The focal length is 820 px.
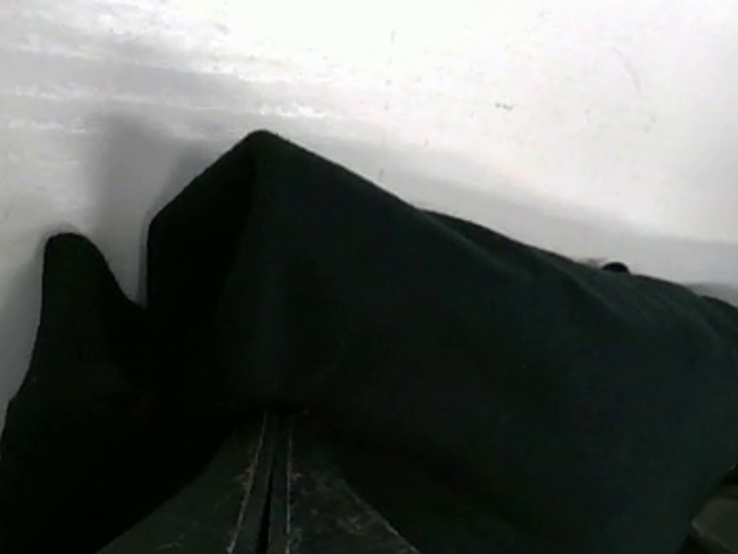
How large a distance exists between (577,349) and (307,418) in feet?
0.243

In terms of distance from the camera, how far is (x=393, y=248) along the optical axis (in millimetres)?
153

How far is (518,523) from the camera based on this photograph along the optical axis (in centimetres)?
18.2

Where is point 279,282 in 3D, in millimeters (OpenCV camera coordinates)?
(-15, 1, 139)

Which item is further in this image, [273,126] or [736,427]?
[736,427]

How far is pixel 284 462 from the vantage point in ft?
0.366

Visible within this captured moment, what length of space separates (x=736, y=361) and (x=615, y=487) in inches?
2.05

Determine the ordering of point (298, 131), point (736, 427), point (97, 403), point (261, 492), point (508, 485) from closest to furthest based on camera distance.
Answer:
point (261, 492)
point (97, 403)
point (298, 131)
point (508, 485)
point (736, 427)

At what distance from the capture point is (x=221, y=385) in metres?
0.136

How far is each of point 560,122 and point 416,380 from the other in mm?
74

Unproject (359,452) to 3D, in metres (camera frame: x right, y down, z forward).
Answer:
(-0.002, 0.033, 0.154)

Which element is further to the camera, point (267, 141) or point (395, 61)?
point (395, 61)

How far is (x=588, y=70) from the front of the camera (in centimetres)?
19.5

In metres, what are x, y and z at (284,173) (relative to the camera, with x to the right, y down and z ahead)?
(-0.014, -0.017, 0.139)

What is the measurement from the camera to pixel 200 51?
13.7 centimetres

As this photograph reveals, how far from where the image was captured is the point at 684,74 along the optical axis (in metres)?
0.216

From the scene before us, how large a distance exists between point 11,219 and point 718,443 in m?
0.181

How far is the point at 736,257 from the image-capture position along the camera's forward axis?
10.35 inches

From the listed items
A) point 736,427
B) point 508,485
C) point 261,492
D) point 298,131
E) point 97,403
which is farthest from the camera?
point 736,427

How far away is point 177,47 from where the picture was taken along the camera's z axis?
13.5cm

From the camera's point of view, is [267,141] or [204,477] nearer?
[204,477]

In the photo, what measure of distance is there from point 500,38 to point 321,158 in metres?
0.054

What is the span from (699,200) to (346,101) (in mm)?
127
